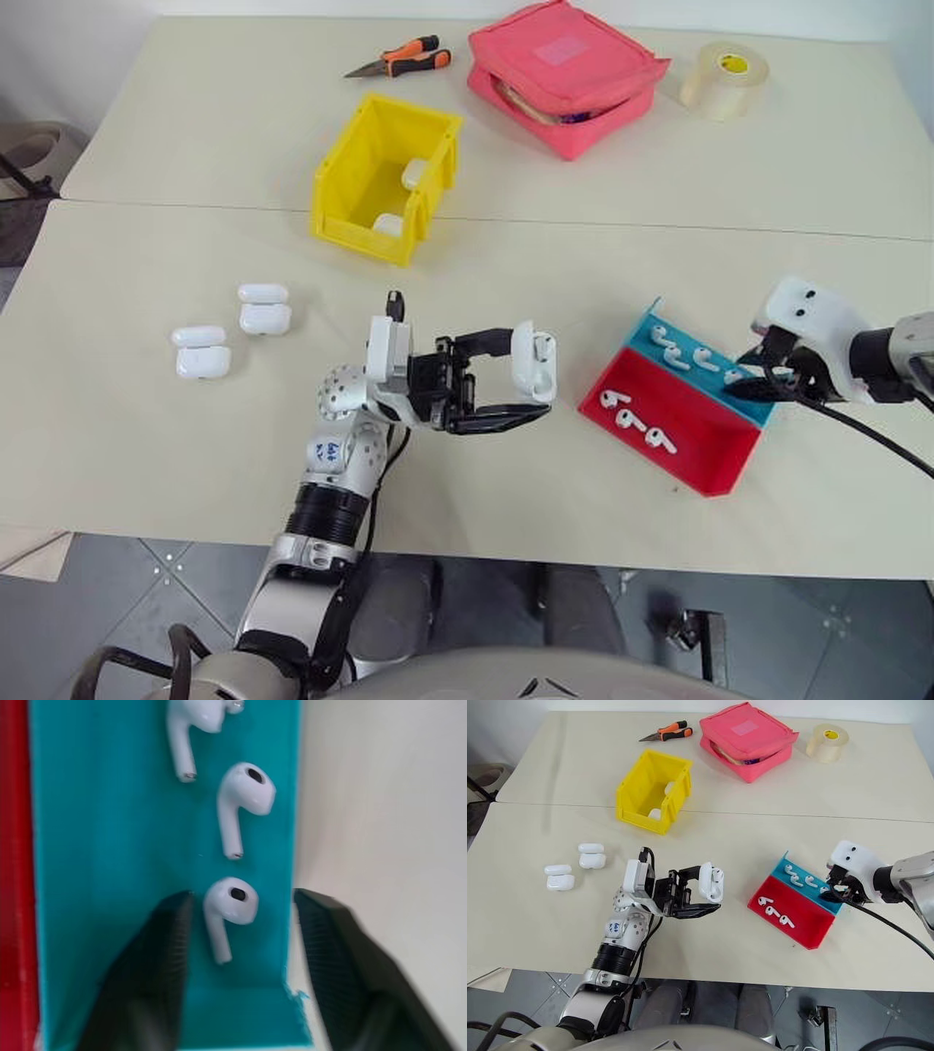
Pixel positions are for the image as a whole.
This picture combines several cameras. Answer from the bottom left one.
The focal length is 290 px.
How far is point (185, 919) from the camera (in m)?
0.080
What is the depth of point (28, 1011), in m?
0.080
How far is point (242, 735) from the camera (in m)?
0.106
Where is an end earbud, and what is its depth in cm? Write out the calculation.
Location: (227, 904)
Endpoints: (211, 939), (244, 882)
Span in pixels = √((244 - 211)² + (939 - 882)²) = 66 px
Actual span ≈ 2.5 cm
Depth = focal length · actual span / span in pixels = 290 · 2.5 / 66 = 11.0 cm
